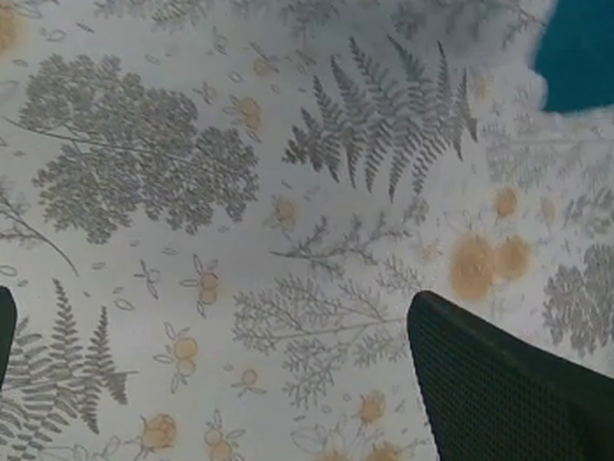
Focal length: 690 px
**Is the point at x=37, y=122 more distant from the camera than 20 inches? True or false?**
False

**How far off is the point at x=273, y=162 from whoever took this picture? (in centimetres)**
38.2

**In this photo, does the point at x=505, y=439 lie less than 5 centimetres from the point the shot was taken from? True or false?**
False

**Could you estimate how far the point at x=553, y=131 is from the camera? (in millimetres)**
524

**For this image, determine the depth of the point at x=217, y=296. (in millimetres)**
362

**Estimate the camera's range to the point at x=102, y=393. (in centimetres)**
32.5

